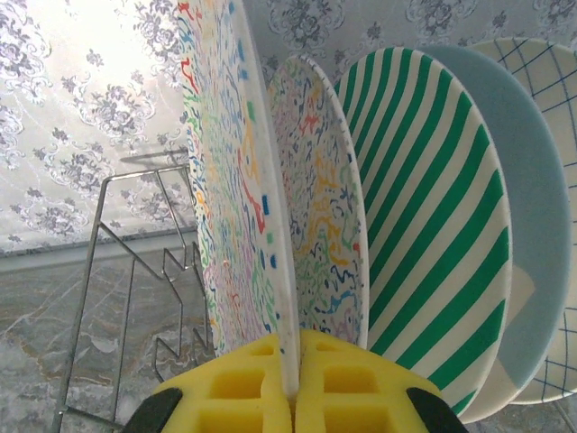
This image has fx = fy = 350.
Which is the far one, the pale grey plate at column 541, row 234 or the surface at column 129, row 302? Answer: the surface at column 129, row 302
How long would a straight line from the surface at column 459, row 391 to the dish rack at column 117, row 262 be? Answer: approximately 36.8 centimetres
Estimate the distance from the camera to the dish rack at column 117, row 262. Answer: approximately 40.3 centimetres
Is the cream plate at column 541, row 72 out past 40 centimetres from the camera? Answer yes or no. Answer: no
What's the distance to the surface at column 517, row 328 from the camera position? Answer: approximately 16.5 centimetres
